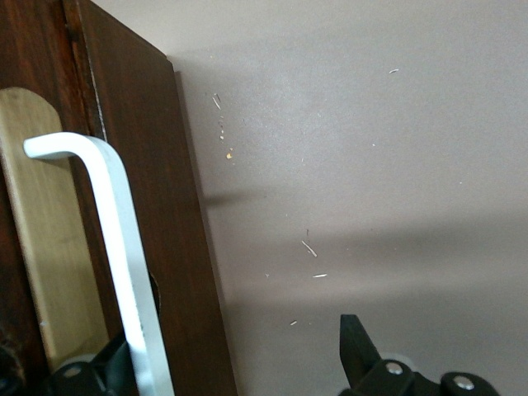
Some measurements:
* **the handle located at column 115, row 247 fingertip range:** 0.079m
